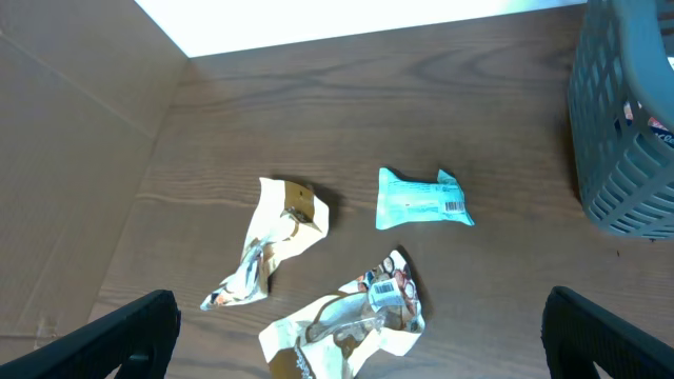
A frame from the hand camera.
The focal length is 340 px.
### As pictured, is the barcode at (455, 205) to the left or the right of the gripper fingers?
right

### Say left or right: where is the gripper relative to the teal packet at (413, 201) in the picture?
left

### To put the wrapper at (289, 222) where the teal packet at (413, 201) is, should it go right or left in the photo?
right

